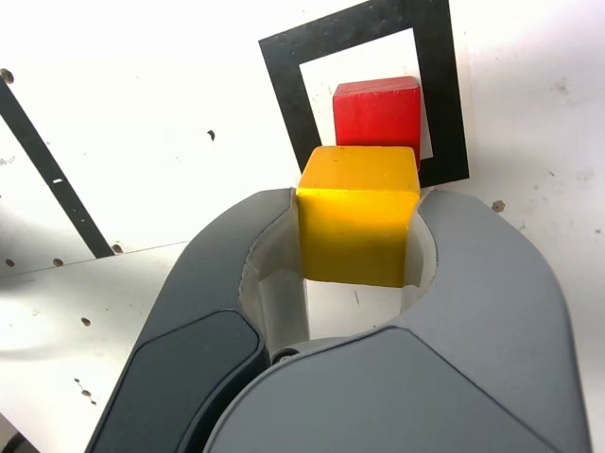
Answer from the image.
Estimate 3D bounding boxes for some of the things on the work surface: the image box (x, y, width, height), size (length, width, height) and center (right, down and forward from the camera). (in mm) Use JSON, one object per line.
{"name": "red cube", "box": [333, 76, 88, 92], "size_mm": [39, 35, 44], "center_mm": [38, -57, 189]}

